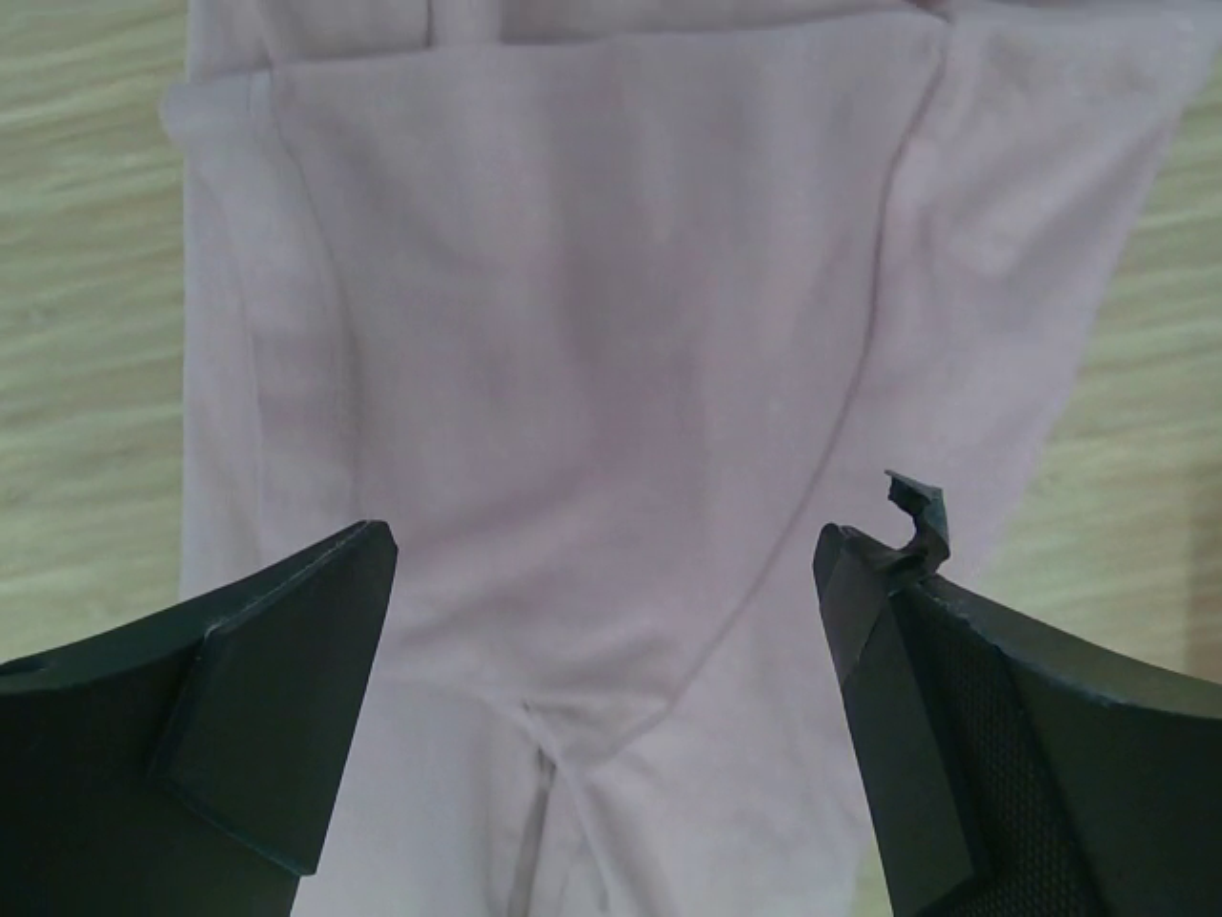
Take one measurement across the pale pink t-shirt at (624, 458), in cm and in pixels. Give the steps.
Real size ≈ 24.7 cm
Opposite edges: (186, 458), (1035, 458)
Apparent size = 1035 - 186 = 849 px
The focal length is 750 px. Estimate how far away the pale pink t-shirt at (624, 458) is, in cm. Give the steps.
Distance from the camera = focal length * real size / apparent size = 750 * 24.7 / 849 = 21.8 cm
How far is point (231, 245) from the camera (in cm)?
20.5
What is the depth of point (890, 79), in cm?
19.6
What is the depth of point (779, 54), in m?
0.194
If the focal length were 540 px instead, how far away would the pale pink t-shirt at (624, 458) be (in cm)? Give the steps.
Distance from the camera = focal length * real size / apparent size = 540 * 24.7 / 849 = 15.7 cm
